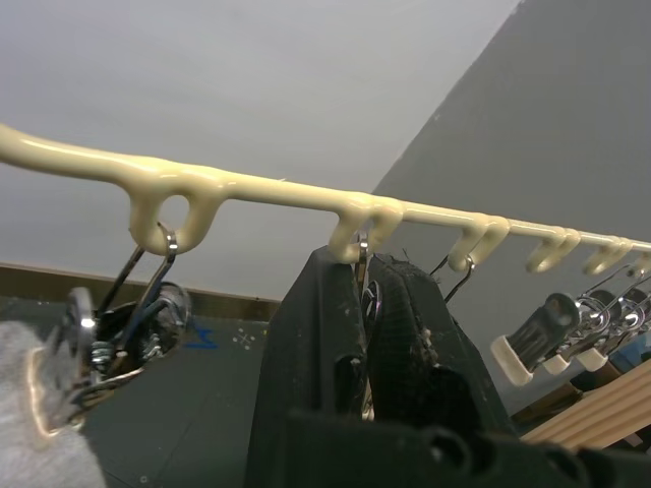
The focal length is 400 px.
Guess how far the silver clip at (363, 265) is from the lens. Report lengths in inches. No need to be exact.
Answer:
It's about 4 inches away.
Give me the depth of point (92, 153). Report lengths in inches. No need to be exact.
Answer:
Its depth is about 3 inches.
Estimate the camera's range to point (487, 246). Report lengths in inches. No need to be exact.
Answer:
Point (487, 246) sits about 4 inches away.
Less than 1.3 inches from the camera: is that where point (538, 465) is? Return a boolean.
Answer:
false
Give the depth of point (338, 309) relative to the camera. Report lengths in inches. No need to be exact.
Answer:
It's 3 inches away.
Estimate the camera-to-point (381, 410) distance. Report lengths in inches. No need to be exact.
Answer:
I'd say 3 inches.
